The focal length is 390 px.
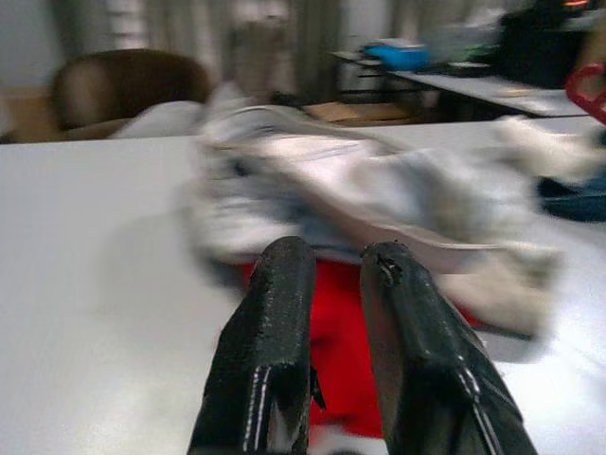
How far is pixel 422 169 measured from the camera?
24.6 centimetres

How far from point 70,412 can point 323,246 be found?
0.603 feet

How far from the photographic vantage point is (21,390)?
9.15 inches

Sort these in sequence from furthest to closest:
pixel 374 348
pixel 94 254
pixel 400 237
pixel 94 254 → pixel 400 237 → pixel 374 348

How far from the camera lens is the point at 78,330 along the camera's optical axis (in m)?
0.276

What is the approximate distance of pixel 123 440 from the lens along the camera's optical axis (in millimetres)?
208

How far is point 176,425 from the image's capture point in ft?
0.712

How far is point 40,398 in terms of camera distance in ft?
0.748

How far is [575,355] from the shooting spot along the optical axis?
10.70 inches

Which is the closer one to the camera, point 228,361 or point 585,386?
point 228,361

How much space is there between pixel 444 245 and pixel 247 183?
16.8 cm

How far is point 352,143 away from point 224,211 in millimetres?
122

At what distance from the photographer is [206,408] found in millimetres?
58

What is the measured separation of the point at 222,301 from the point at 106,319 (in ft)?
0.281

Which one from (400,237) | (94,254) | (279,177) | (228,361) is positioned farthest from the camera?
(94,254)

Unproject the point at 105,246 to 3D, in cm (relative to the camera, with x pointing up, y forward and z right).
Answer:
(-1.7, 37.1, -19.3)

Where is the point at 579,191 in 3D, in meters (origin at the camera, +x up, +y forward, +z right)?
(0.043, 0.446, 0.318)

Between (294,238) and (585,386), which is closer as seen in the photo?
(294,238)

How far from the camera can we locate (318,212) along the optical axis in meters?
0.273

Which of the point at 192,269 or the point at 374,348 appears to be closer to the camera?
the point at 374,348

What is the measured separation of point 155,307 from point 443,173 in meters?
0.231

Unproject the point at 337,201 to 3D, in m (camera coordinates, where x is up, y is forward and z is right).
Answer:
(0.018, 0.246, 0.020)

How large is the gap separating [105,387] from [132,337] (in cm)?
4.1
